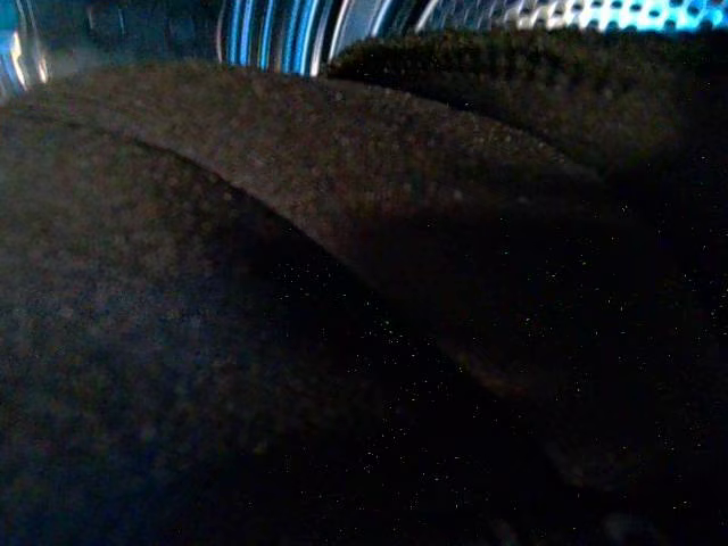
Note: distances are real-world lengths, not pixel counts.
Q1. Tell me the distance between the point at (x=529, y=118) and the point at (x=567, y=148).
A1. 0.007 m.

Q2. Tell me the distance between the point at (x=94, y=413) and the point at (x=81, y=397).
A2. 0.003 m.

Q3. Tell me the distance between the point at (x=49, y=478) and the point at (x=511, y=139).
(A) 0.048 m
(B) 0.073 m
A3. B

Q4. Range to the point at (x=94, y=413)?
(A) 0.015 m
(B) 0.030 m
(C) 0.123 m
(D) 0.061 m
A4. D

Q5. What's the camera depth reading for the point at (x=567, y=148)?
(A) 0.017 m
(B) 0.008 m
(C) 0.067 m
(D) 0.034 m
A5. C

Q6. what is distance of the point at (x=529, y=118) to the camera
(A) 0.038 m
(B) 0.069 m
(C) 0.021 m
(D) 0.011 m
A6. B

Q7. What distance separates the point at (x=81, y=397) from the camera?
(A) 0.104 m
(B) 0.175 m
(C) 0.061 m
A7. C

